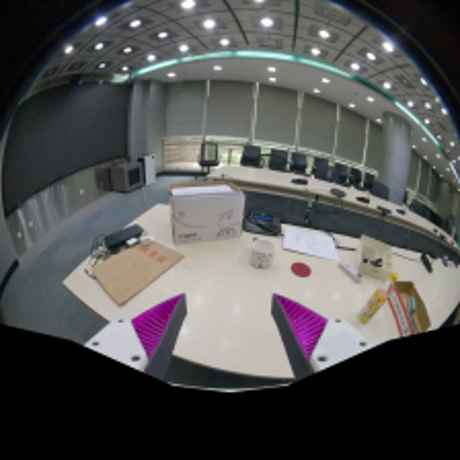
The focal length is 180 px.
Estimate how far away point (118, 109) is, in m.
2.78
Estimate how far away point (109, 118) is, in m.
2.65
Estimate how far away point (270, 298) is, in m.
0.56
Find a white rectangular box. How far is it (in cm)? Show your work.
Pixel: (206, 212)
Edge pixels: (171, 213), (243, 213)
Size in the image = 243 - 171 = 72 px
Real size ~ 31.3 cm
Distance = focal length * real size / size in the image = 180 * 31.3 / 72 = 78.2 cm
